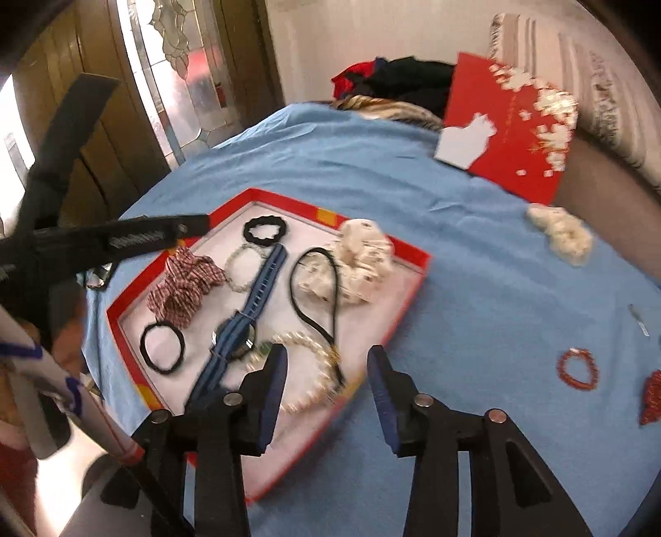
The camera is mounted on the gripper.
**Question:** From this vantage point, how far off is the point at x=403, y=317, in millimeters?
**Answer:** Its depth is about 218 millimeters.

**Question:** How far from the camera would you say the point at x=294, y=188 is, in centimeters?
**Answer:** Estimated at 35.7 centimeters.

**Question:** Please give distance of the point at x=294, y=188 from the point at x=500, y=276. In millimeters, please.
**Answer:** My estimate is 301 millimeters.

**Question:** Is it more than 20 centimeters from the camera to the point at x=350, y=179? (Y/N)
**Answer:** Y

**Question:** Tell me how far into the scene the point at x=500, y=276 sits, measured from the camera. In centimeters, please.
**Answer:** Close to 23.0 centimeters.

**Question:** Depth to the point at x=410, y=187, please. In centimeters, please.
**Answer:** Close to 33.6 centimeters.

